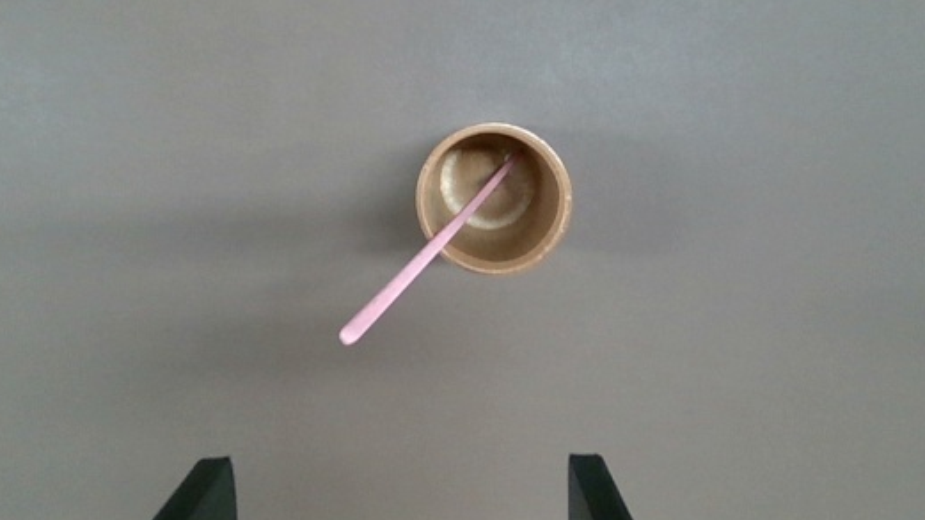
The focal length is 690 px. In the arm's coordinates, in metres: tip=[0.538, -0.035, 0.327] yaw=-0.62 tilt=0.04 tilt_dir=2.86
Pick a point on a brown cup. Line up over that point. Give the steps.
Brown cup: pixel (515, 229)
Going straight down, the gripper lands at: (445, 251)
Gap right in the image: about 0.047 m
Gap up in the image: about 0.020 m
Image right, in the arm's axes = (cos(yaw), sin(yaw)) = (cos(-0.62), sin(-0.62)) = (0.814, -0.581)
Image up, in the arm's axes = (-sin(yaw), cos(yaw)) = (0.581, 0.814)
Move = gap right * image right + gap up * image up = 0.047 * (0.814, -0.581) + 0.020 * (0.581, 0.814) = (0.050, -0.011) m
Goal = tip + move = (0.538, -0.035) + (0.050, -0.011) = (0.588, -0.046) m
Length of the move = sqrt(0.050^2 + (-0.011)^2) = 0.051 m
Lined up already (within 0.02 m)? 0.051 >= 0.02, so no
